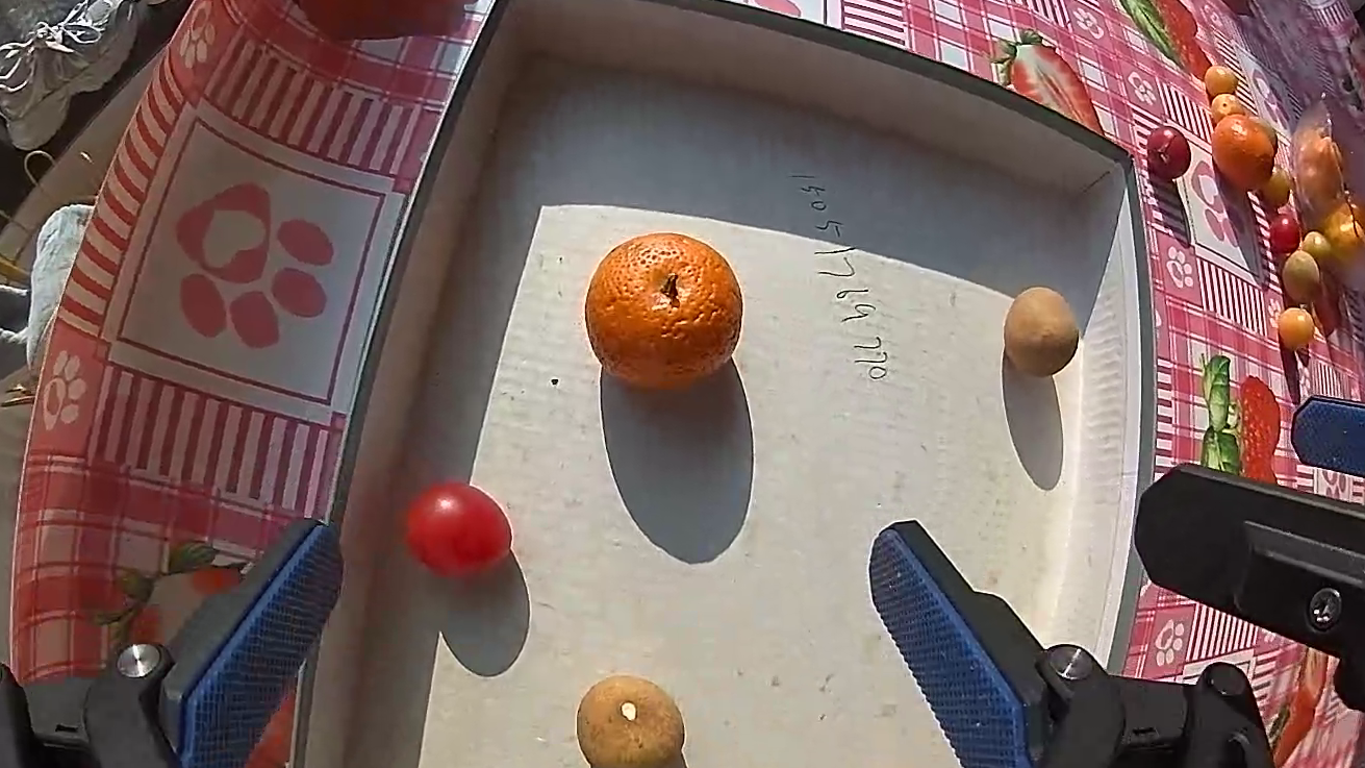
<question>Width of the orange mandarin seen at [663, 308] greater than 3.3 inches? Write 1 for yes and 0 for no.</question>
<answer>0</answer>
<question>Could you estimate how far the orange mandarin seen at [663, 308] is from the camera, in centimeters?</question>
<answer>That's 13.7 centimeters.</answer>
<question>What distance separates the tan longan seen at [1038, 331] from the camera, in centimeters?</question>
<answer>It's 15.0 centimeters away.</answer>
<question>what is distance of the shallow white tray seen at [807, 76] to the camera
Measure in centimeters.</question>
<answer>Its depth is about 17.3 centimeters.</answer>
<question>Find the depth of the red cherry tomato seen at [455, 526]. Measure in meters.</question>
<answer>0.137 meters from the camera.</answer>
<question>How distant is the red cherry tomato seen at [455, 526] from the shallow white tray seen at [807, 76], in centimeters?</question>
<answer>I get 15.6 centimeters.</answer>
